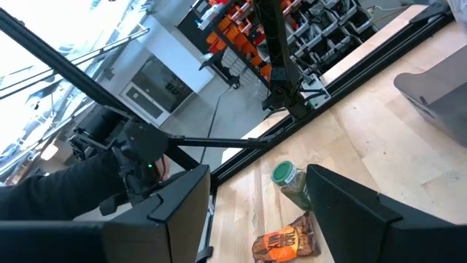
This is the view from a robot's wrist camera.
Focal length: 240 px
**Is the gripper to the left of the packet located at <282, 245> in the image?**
Yes.

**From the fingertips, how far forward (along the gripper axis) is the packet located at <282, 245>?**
8.5 in.

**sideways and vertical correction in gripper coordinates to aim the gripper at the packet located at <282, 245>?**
Right: 2.8 in, down: 10.5 in.

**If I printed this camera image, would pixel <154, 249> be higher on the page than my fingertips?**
No.

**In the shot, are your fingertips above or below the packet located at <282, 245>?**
Above.

